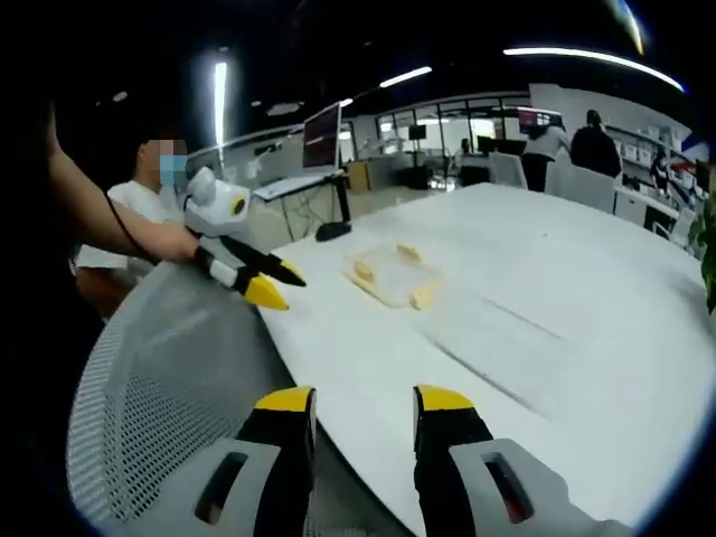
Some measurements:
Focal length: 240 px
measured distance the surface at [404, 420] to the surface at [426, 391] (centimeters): 10.9
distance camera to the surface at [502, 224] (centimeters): 53.8
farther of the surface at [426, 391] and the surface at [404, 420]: surface at [404, 420]
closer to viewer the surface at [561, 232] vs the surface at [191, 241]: surface at [191, 241]
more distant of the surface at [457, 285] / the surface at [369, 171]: surface at [369, 171]
